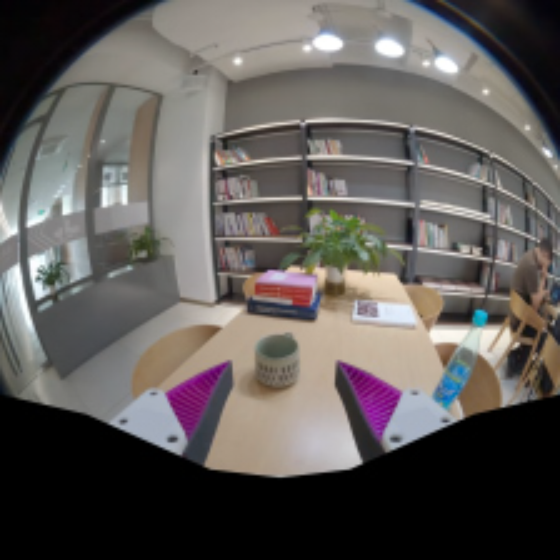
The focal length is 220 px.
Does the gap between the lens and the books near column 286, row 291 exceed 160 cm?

no

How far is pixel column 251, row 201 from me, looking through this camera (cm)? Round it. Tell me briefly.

Somewhere near 220 cm.

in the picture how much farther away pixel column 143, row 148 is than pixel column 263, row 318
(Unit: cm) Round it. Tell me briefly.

About 152 cm.

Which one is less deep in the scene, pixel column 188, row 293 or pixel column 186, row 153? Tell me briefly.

Pixel column 186, row 153, I think.

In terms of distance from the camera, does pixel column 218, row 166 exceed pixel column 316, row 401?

yes

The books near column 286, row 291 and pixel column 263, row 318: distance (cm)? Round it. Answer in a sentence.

That's roughly 13 cm.

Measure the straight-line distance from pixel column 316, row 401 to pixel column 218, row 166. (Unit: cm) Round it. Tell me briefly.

Looks like 248 cm.

